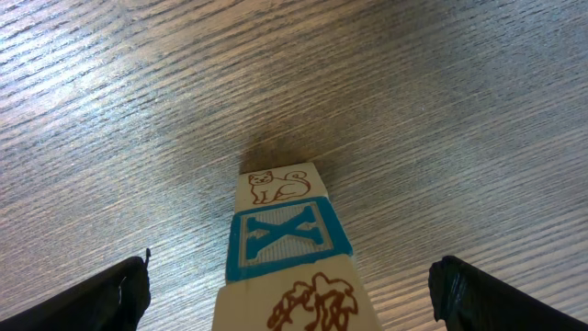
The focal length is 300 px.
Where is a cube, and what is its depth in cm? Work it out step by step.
Position in the image: (287, 234)
Edges: (228, 248), (339, 223)
Size in pixels = √((339 − 228)² + (248 − 223)²) = 114 px
Physical size ≈ 2.9 cm
Distance = focal length × physical size / size in pixels = 300 × 2.9 / 114 = 7.6 cm
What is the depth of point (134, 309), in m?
0.088
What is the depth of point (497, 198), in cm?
14.2
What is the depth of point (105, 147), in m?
0.111
